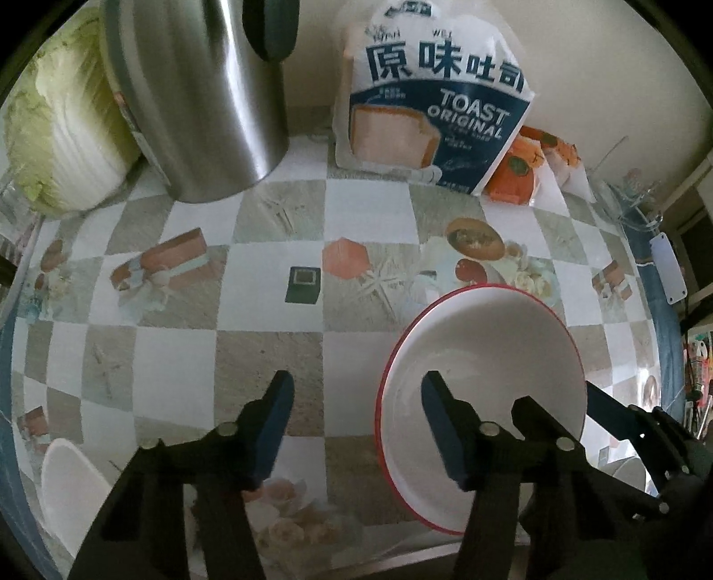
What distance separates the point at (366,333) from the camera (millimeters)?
162mm.

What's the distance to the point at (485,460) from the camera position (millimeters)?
64mm.

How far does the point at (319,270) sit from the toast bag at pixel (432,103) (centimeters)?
12.9cm.

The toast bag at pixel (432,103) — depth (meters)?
0.127m.

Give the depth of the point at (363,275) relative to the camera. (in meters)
0.173m.

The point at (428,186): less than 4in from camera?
No.

